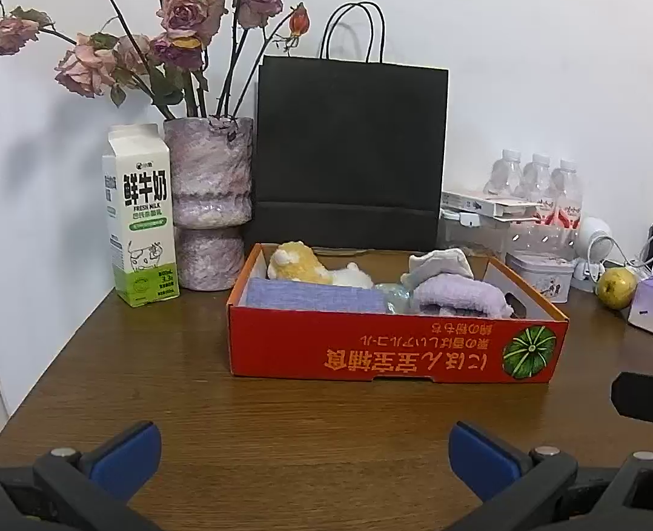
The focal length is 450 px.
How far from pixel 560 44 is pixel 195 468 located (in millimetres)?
838

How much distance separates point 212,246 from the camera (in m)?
0.595

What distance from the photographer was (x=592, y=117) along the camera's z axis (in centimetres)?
70.8

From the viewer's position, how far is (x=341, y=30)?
63.4 centimetres

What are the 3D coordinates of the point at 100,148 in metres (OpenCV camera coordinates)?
(-0.354, -0.194, 0.641)

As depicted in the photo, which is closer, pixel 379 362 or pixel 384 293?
pixel 379 362

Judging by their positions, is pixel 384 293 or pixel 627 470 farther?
pixel 384 293

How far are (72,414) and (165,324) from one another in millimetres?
188

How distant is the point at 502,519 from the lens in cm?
6.5

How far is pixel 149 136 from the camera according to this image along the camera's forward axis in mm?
530

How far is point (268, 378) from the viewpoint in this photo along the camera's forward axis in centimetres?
40.1

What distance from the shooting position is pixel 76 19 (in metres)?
0.572

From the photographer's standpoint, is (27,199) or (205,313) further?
(27,199)

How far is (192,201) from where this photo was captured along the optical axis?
560 millimetres

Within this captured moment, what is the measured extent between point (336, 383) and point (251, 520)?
0.578 feet

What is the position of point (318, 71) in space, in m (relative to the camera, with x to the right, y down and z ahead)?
(-0.009, -0.254, 0.554)

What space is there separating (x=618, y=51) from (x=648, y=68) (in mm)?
89

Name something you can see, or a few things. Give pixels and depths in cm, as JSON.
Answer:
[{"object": "small tin", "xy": [541, 273], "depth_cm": 63.2}, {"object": "shallow red cardboard box", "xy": [393, 355], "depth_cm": 39.5}, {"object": "folded blue-purple cloth", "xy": [314, 296], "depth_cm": 45.3}, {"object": "wooden table", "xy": [308, 425], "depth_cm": 33.8}, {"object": "black paper bag", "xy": [351, 152], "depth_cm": 58.3}, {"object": "milk carton", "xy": [140, 219], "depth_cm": 52.3}]
